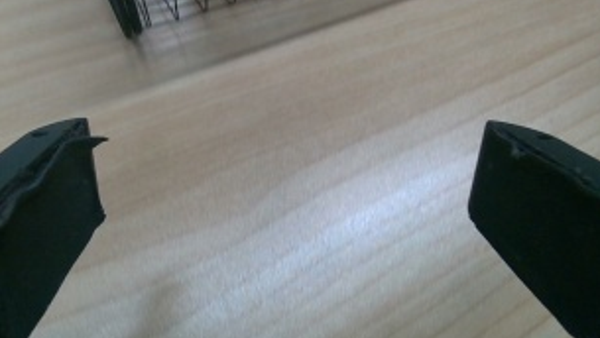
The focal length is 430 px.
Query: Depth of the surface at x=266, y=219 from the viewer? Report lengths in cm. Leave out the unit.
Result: 14.2
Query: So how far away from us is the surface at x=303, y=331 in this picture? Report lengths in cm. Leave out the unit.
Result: 12.6
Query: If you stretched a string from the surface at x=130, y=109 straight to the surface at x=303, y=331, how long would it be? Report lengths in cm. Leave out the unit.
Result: 10.2
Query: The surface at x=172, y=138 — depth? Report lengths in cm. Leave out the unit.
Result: 15.4
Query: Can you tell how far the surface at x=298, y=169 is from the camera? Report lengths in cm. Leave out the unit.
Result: 15.2
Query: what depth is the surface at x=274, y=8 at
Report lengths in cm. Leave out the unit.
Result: 19.4
